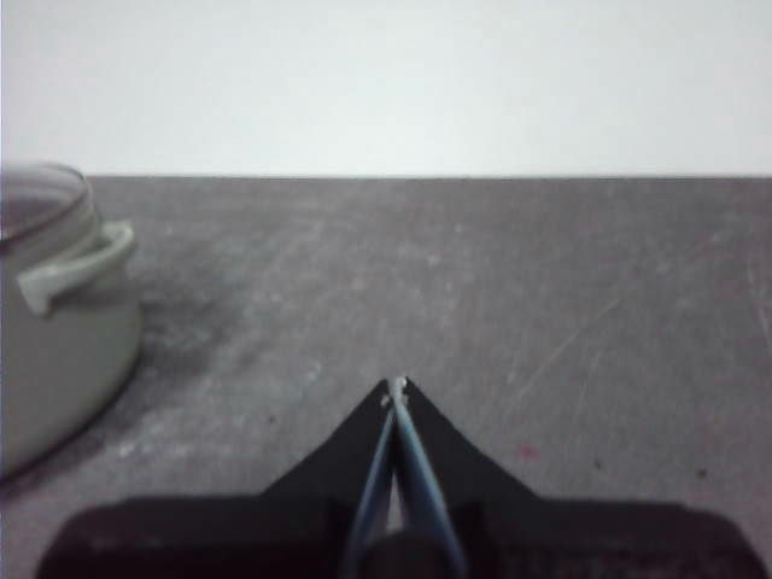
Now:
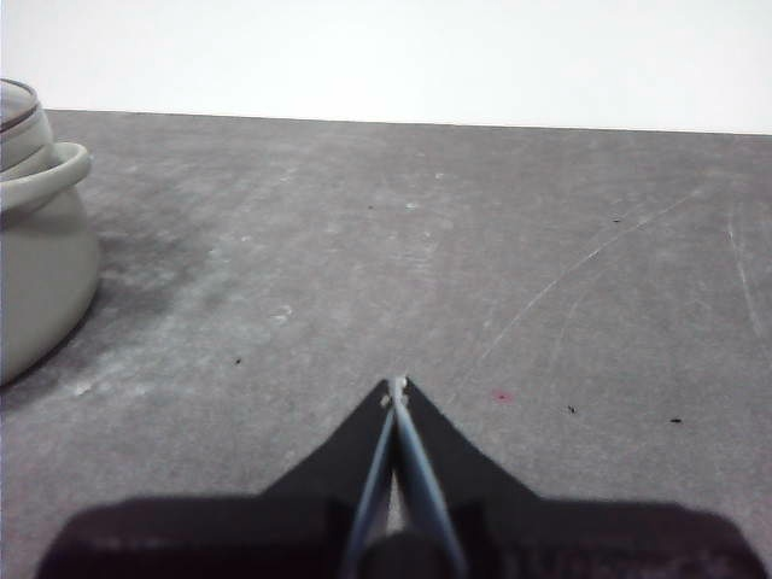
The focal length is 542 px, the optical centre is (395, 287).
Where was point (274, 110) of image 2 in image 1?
[300, 170]
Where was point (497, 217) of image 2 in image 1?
[517, 269]
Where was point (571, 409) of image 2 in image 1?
[597, 464]
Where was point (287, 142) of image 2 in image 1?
[313, 201]
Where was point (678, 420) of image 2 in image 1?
[704, 473]
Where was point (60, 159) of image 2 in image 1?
[108, 239]
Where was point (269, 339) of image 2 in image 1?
[301, 397]
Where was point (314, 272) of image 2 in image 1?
[341, 328]
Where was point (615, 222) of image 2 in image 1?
[634, 271]
